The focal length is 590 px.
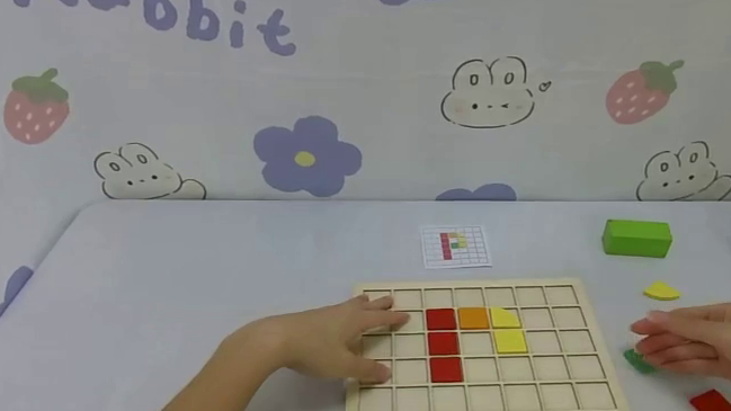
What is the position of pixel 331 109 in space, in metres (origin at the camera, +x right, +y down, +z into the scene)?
(-0.035, -0.112, 0.620)

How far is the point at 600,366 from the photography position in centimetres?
48.0

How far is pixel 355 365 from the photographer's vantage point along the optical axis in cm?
44.4

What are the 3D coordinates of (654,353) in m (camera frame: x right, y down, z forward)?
(0.239, 0.136, 0.471)

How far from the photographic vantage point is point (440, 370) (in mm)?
488

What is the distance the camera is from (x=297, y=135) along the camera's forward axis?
2.122 ft

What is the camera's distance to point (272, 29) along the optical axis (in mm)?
568

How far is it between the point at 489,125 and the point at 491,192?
10.3 centimetres

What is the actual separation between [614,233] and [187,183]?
490 millimetres

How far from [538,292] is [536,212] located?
0.486 feet

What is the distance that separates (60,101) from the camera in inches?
24.48

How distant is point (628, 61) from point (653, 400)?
351 millimetres

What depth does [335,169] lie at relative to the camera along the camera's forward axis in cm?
67.0

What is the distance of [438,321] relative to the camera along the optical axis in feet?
1.736

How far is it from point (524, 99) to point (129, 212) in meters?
0.469

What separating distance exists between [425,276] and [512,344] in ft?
0.389

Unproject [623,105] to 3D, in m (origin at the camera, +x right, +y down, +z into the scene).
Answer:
(0.268, -0.115, 0.592)

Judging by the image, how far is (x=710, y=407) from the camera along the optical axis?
444 millimetres
